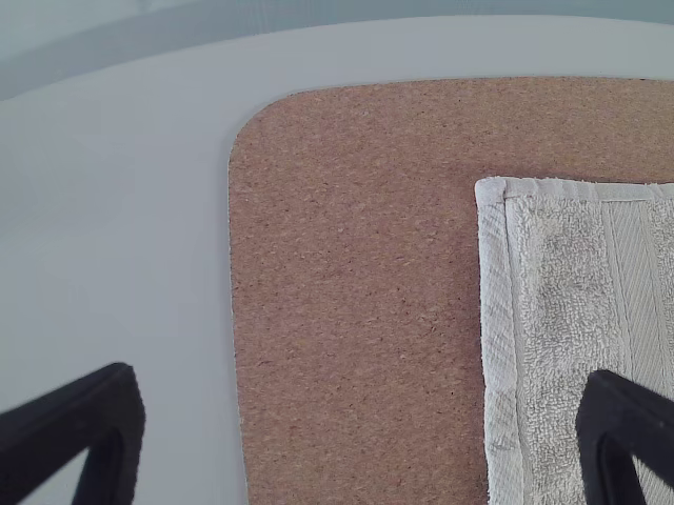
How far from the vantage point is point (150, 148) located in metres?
0.260

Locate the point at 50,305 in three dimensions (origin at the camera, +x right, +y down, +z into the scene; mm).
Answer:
(-146, 20, 234)

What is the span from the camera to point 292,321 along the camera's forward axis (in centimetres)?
22.9

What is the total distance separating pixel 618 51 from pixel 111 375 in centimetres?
30.5

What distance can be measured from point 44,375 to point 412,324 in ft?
0.546

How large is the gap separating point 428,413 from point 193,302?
106 mm

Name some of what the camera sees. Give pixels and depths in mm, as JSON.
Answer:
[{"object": "towel", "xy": [557, 316], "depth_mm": 225}]

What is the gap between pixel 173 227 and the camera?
9.67 inches

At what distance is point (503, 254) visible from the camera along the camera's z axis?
231 millimetres

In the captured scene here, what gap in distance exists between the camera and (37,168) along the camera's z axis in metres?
0.260

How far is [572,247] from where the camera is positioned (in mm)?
235

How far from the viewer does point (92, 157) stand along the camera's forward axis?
0.854ft

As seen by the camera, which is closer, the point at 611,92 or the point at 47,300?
the point at 47,300

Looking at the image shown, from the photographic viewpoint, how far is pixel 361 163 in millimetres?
252

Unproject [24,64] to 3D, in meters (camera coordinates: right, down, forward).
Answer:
(-0.230, -0.135, 0.306)

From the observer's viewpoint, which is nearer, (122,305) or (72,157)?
(122,305)

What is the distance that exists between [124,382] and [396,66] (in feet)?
0.743

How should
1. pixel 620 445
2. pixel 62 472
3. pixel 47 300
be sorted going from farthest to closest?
1. pixel 47 300
2. pixel 62 472
3. pixel 620 445
